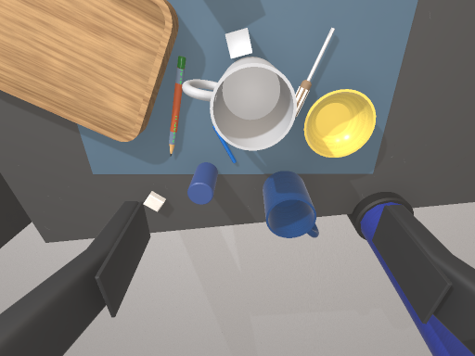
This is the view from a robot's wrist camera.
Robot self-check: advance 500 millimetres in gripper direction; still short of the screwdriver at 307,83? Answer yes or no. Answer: no
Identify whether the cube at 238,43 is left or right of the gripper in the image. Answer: left
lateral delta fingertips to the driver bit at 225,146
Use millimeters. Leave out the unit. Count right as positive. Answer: -33
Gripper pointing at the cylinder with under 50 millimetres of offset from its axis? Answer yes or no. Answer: no
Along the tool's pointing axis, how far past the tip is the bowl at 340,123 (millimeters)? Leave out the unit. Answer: 253
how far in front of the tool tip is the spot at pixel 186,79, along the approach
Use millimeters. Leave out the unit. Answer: 262
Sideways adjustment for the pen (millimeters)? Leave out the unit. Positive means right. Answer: -97
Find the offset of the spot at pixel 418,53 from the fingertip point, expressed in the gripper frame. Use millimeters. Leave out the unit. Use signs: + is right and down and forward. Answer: +207, -51, +260
